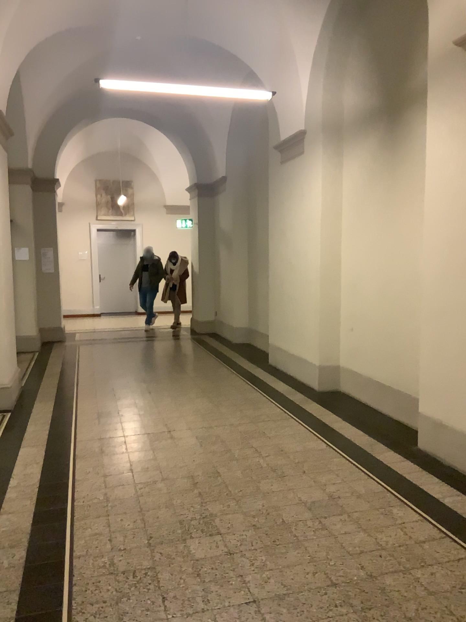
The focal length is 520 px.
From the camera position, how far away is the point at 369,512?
3135 millimetres

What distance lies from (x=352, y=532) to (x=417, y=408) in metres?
1.68

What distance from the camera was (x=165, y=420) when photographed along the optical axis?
4.83m

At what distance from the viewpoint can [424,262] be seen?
13.5 feet

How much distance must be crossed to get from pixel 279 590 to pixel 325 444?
1923 millimetres

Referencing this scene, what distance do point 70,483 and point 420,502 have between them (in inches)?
90.9

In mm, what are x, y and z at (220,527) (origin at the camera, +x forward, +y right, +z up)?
(2979, -64, -1282)

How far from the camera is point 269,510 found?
10.4 ft

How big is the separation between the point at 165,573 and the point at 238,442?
5.93 feet

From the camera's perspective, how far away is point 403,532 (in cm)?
291

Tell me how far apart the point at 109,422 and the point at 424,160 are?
3487 millimetres

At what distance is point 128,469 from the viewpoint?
378 centimetres

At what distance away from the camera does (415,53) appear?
15.3 feet

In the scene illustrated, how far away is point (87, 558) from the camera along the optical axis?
2684 millimetres

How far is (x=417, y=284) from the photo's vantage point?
436 centimetres

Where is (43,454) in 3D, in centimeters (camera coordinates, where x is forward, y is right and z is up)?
(403, -147, -117)

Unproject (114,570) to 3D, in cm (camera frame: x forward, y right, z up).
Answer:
(258, -59, -133)
